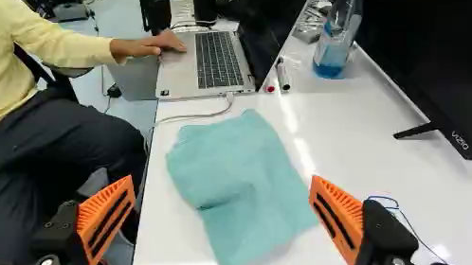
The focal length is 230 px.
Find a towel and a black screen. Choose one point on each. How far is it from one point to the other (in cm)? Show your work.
Towel: pixel (238, 185), depth ≈ 31.5 cm
Black screen: pixel (445, 38), depth ≈ 34.2 cm
Gap across the image ≈ 39.2 cm
Depth gap = 34.2 − 31.5 = 2.7 cm
Total distance = √(gap across the image² + depth gap²) = √(39.2² + 2.7²) = 39.3 cm
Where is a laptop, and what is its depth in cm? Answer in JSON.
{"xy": [218, 61], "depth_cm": 57.9}
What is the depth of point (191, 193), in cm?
32.3
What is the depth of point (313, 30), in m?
0.67
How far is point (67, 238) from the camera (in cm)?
11.1
